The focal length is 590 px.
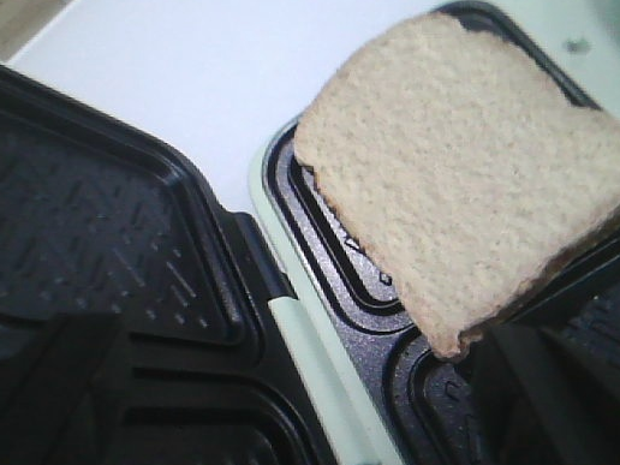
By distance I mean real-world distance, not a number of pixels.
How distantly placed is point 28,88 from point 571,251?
0.659 feet

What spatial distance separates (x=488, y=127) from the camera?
0.754 feet

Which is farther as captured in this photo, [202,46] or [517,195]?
[202,46]

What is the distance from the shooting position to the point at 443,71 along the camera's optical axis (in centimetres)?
24.6

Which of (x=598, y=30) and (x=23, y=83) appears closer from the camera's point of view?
(x=23, y=83)

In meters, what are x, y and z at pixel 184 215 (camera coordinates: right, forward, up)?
(-0.055, 0.255, 0.007)

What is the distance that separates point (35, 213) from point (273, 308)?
0.10 m

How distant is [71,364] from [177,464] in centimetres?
8.8

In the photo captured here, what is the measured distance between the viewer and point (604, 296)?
8.40 inches

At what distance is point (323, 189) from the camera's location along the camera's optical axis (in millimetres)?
259

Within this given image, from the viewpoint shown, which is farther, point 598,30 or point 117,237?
point 598,30

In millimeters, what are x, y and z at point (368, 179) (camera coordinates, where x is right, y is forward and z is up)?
(25, 249, 22)

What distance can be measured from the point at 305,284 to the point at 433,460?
0.295 feet

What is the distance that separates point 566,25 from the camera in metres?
0.24

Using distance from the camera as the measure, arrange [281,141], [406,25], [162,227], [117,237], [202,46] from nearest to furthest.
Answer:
1. [117,237]
2. [162,227]
3. [406,25]
4. [281,141]
5. [202,46]

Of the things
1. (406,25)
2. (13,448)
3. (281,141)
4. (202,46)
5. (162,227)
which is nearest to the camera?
(13,448)

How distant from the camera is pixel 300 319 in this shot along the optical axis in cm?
25.4

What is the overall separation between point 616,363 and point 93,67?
44.0 centimetres

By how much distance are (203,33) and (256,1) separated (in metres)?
0.05

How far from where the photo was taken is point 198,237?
249 millimetres

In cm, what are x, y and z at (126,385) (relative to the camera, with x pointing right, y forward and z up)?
(-3.2, 10.4, -2.7)

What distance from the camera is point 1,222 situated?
0.17 metres

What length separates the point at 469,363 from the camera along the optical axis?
0.23 metres
